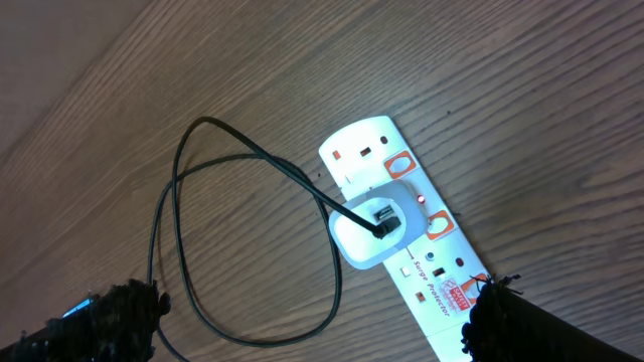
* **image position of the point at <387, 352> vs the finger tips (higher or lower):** lower
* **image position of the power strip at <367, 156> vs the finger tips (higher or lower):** higher
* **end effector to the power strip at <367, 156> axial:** 176 millimetres
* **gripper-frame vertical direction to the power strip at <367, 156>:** down
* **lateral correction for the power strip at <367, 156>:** right
